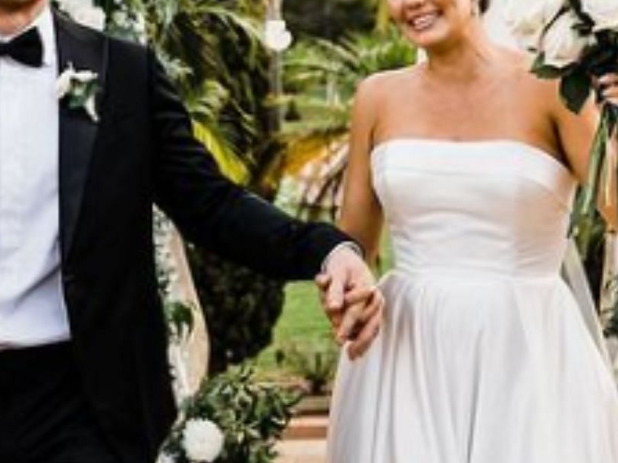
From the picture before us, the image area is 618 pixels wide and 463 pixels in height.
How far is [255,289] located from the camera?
12.0 metres

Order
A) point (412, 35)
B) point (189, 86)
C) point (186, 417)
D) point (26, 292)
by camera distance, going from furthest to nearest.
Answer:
point (189, 86) > point (186, 417) > point (412, 35) > point (26, 292)

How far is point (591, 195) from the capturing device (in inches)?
167

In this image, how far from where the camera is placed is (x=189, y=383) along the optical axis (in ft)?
24.8

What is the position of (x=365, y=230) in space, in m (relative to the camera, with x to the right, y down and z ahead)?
(0.13, 0.00, 4.75)

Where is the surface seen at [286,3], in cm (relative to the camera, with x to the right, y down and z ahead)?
(-48, -481, 4318)

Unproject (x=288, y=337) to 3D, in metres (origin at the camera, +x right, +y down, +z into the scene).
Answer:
(-0.16, 0.84, 16.30)

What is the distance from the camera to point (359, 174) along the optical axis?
4729 mm

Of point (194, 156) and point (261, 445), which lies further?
point (261, 445)

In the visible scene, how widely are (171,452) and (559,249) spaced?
8.63ft

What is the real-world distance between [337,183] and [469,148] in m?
5.99

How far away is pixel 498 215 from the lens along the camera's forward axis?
4.54 meters

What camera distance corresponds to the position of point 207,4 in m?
10.6

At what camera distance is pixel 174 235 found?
7371 mm

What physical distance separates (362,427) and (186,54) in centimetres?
684

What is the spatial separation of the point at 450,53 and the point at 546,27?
312mm

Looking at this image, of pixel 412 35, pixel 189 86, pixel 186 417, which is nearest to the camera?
pixel 412 35

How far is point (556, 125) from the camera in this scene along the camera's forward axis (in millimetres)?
4530

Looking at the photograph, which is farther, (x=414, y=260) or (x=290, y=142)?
(x=290, y=142)

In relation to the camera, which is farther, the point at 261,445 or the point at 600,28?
the point at 261,445

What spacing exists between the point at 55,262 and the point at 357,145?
4.04ft

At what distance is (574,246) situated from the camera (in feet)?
18.6

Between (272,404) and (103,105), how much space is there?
3.59 metres
